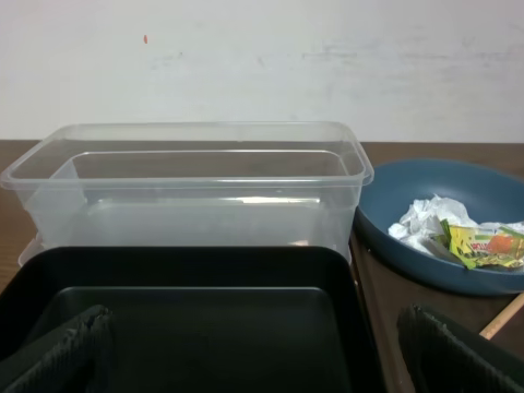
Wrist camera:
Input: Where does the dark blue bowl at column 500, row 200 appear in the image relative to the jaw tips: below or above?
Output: Above
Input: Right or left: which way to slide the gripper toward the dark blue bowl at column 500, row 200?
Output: right
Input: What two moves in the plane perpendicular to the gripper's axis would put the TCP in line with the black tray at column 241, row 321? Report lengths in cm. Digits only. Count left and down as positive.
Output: (+1.0, +14.7)
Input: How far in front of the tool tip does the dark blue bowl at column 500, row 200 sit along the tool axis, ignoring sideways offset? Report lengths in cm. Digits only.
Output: 28.3
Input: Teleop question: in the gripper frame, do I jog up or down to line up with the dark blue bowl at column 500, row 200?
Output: down
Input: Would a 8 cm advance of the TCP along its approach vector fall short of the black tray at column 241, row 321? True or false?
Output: True
